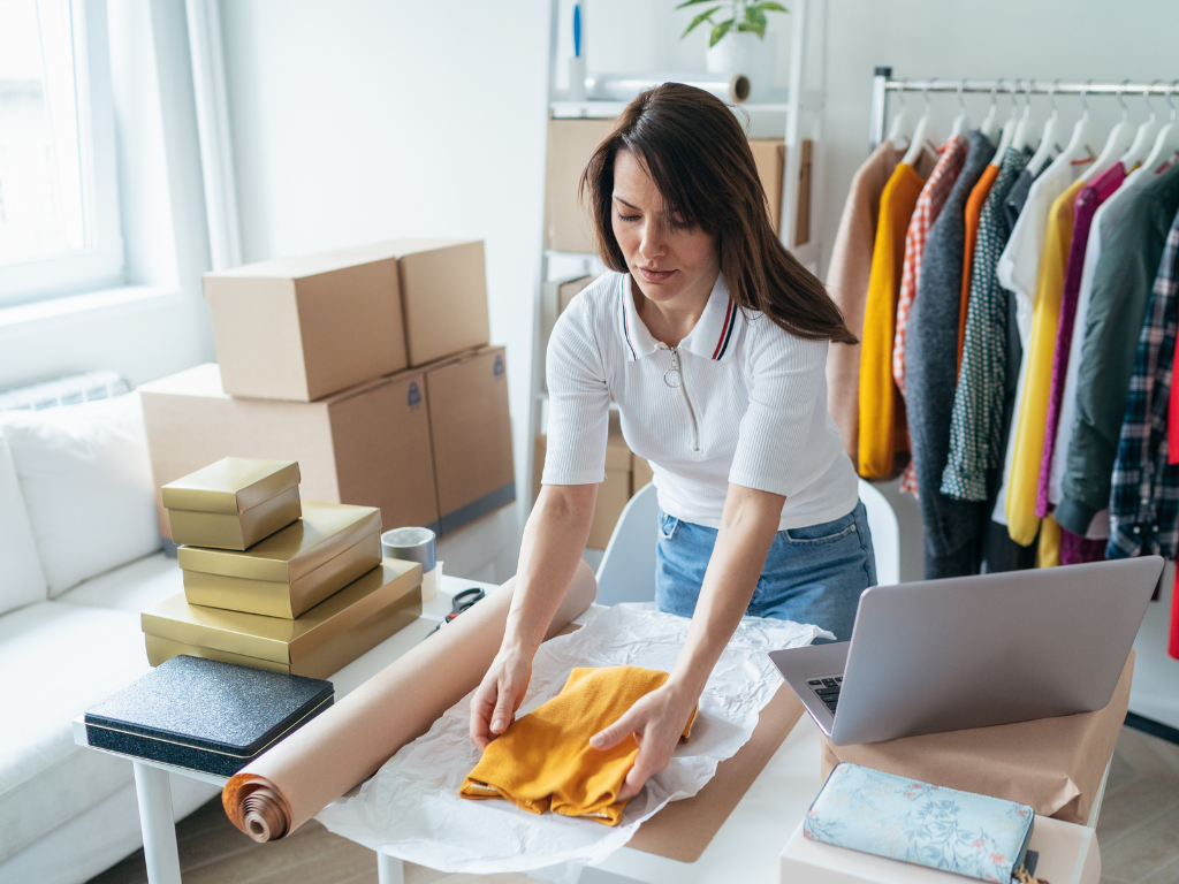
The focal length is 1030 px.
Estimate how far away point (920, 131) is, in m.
2.268
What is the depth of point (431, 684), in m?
0.955
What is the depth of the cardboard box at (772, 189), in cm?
224.4
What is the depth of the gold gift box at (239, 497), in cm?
126.8
